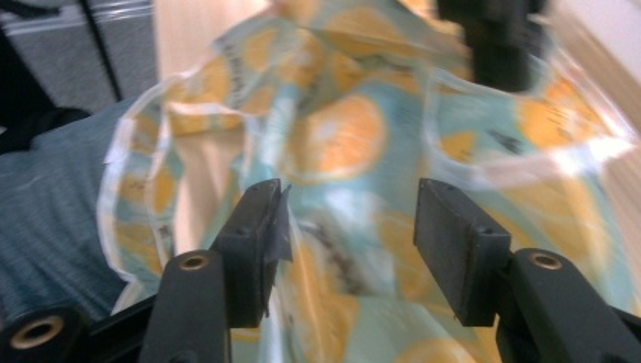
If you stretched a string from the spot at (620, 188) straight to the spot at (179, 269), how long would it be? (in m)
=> Estimated: 0.295 m.
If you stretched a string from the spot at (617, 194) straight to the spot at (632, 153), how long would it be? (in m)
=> Estimated: 0.041 m.
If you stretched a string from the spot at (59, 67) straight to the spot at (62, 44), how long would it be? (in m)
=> Estimated: 0.094 m.
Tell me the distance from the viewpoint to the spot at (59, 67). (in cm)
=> It's 104.4 cm away.
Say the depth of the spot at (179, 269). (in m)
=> About 0.064 m from the camera.
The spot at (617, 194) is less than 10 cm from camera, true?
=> Nope
